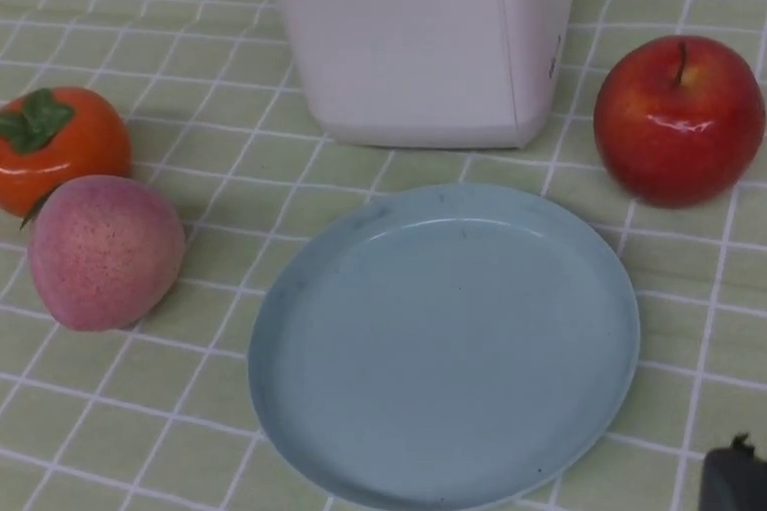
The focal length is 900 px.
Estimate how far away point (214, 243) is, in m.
0.521
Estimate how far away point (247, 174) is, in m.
0.550
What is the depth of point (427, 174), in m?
0.515
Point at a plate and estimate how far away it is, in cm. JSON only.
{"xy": [446, 338], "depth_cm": 44.2}
